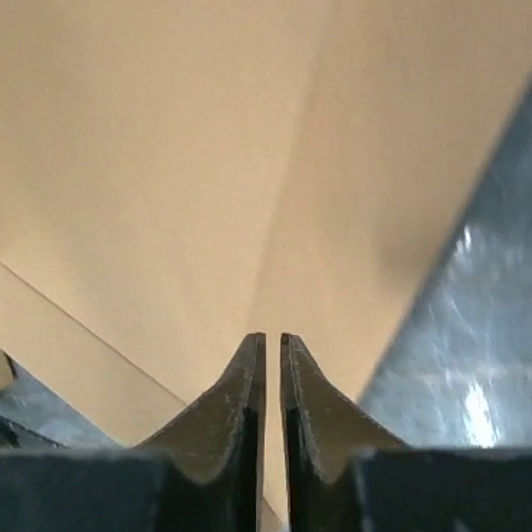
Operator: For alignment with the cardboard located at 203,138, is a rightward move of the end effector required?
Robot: no
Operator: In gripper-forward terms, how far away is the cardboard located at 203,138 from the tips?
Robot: 8.8cm
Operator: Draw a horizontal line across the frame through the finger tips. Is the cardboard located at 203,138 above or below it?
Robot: above
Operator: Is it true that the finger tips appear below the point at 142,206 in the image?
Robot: yes
